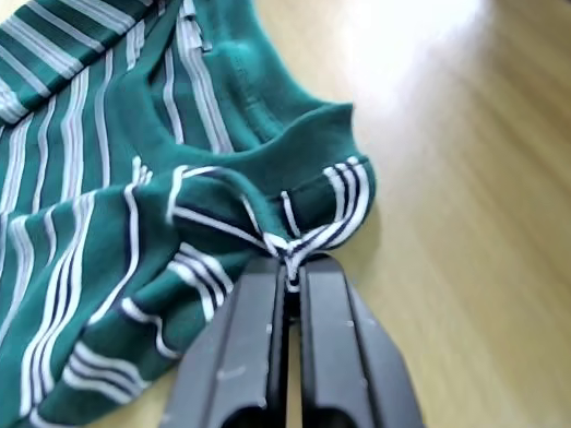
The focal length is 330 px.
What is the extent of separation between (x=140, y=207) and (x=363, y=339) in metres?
0.08

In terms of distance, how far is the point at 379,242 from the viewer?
0.10 m

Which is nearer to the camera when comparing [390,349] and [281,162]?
[390,349]

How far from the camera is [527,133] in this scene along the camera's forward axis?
0.11 meters

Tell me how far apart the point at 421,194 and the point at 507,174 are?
0.084ft

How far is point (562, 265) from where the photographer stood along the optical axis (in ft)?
0.29

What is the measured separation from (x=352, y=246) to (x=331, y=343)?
0.144 ft

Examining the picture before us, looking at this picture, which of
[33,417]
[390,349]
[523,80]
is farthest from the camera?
[523,80]

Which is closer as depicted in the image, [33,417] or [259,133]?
[33,417]

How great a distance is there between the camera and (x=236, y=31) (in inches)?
6.46

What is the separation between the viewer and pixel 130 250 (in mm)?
100

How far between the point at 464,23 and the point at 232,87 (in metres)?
0.10

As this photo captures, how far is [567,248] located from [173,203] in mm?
111

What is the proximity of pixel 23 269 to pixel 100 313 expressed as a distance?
0.145ft

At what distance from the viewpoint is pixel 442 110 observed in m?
0.12

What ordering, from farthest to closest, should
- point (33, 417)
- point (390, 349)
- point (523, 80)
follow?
point (523, 80)
point (33, 417)
point (390, 349)

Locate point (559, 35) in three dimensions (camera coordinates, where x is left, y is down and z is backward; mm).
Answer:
(-98, -64, -117)

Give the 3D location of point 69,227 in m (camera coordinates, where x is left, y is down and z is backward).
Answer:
(0.072, 0.005, -0.111)

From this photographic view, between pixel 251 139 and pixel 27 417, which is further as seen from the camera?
pixel 251 139

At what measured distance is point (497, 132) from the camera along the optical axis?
0.357ft

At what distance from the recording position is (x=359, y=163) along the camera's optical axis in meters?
0.10

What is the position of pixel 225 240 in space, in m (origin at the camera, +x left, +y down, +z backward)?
(0.017, 0.008, -0.095)

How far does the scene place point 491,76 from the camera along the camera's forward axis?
0.388 feet
